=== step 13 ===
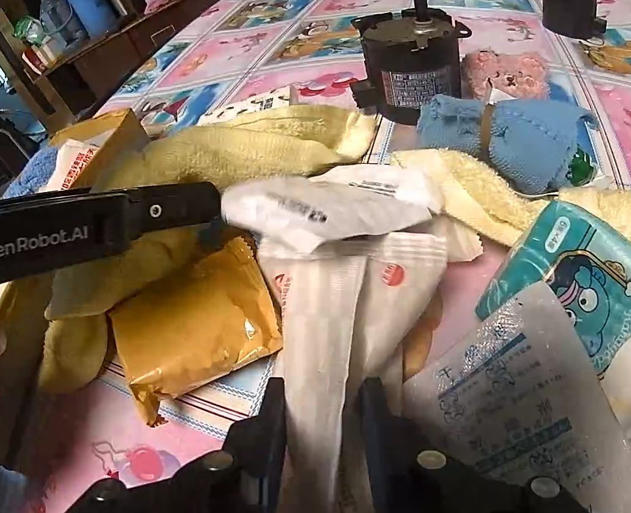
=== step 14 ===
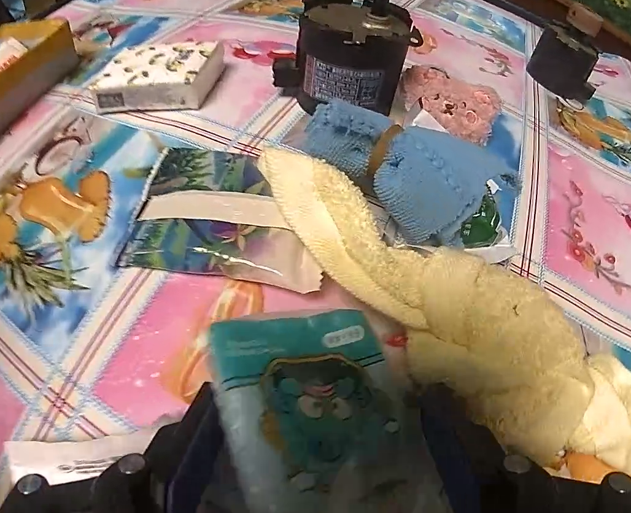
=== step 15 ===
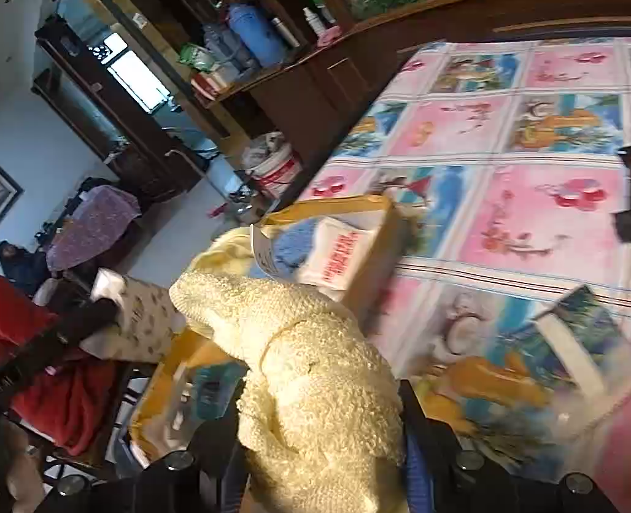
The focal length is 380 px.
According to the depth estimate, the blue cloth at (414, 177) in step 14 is 13.2 centimetres from the camera.
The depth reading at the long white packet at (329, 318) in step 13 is 11.4 centimetres.
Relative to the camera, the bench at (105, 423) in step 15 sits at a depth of 96.4 centimetres.
